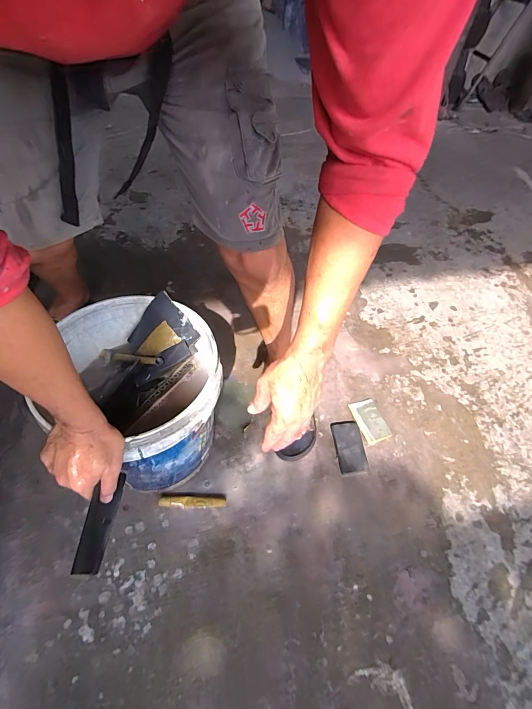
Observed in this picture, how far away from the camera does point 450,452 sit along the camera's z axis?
2.795 ft

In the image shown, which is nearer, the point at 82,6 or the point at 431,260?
the point at 82,6

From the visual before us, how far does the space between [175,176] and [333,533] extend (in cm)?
154.4

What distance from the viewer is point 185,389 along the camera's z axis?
0.67 metres

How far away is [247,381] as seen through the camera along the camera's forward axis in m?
0.95

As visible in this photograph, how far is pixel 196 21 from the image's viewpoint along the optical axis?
0.41m

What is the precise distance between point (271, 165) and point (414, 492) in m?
0.74

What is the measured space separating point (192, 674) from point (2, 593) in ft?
1.22

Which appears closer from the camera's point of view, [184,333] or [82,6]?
[82,6]

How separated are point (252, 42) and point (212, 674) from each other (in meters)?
0.96

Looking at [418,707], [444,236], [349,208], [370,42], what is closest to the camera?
[370,42]

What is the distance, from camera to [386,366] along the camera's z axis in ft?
3.36

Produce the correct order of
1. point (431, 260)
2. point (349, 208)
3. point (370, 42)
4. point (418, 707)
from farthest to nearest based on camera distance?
1. point (431, 260)
2. point (418, 707)
3. point (349, 208)
4. point (370, 42)

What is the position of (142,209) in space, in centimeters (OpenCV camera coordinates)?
(-50.5, -59.3, 139.1)

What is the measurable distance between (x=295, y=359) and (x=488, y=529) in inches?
26.61

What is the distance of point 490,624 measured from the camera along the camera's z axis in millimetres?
647

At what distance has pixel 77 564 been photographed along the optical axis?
41.3 cm

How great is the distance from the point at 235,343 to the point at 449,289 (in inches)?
32.80

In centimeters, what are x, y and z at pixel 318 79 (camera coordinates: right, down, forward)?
(4.5, -23.3, 28.7)

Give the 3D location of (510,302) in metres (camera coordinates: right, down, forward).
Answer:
(0.886, -0.188, 1.231)

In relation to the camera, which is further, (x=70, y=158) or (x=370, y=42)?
(x=70, y=158)

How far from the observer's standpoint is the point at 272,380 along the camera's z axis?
0.45 metres

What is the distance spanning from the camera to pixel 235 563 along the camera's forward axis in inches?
26.55
